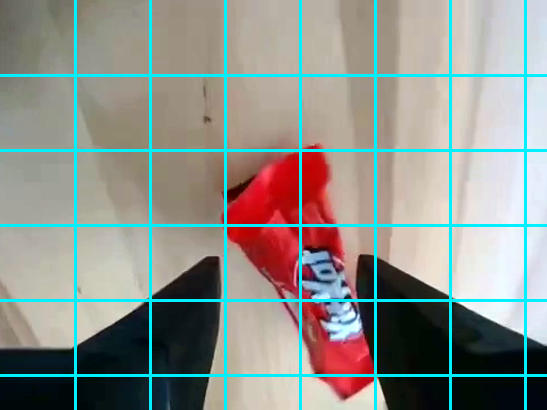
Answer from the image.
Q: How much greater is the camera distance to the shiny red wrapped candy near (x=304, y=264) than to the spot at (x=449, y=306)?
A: 3.8 cm
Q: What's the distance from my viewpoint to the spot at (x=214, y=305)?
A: 9.2 cm
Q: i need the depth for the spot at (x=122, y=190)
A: 10.9 cm
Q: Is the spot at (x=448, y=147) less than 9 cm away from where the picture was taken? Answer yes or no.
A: no
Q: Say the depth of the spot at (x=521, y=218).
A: 14.6 cm
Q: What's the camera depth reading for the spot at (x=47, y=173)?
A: 10.2 cm
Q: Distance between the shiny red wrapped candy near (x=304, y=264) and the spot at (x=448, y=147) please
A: 6.3 cm
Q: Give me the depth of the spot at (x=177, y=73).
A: 10.0 cm
